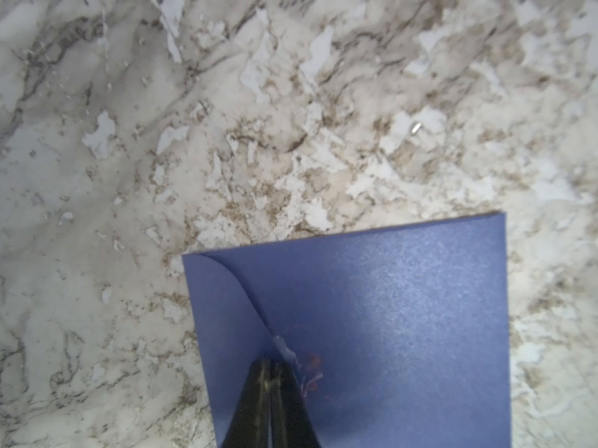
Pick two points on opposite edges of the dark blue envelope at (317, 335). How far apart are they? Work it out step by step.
Physical span ≈ 10.6 cm
Opposite edges: (198, 339), (509, 330)
Span in pixels = √((509 - 198)² + (339 - 330)²) = 311 px
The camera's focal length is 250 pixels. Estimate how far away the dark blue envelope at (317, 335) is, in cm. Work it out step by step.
Distance = focal length × physical span / span in pixels = 250 × 10.6 / 311 = 8.5 cm
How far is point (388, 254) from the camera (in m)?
0.082
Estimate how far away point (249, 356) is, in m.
0.093
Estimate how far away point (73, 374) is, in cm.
10.8
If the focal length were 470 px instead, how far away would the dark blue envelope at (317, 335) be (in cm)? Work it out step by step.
Distance = focal length × physical span / span in pixels = 470 × 10.6 / 311 = 16.0 cm
